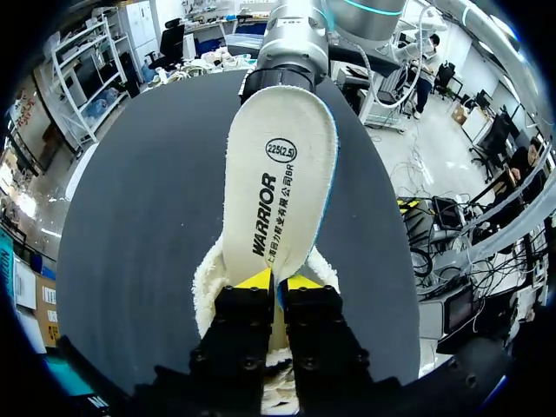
The point at x=396, y=82: how much farther than the insole at x=278, y=166 in millimeters? Tell me briefly.

1121 millimeters more distance.

how far away is the point at x=261, y=176 from the point at x=302, y=159
(Unit: millimeters) Tell me briefly.

Approximately 23 millimeters.

Tell me how far into the scene the point at x=429, y=228 sits, measured from the camera. (Unit: millimeters) Tell me briefly.

Estimated at 723 millimeters.

How far is the insole at x=278, y=166 away from the point at x=429, y=228 in millimeters? Tell me briefly.

Estimated: 1023 millimeters.

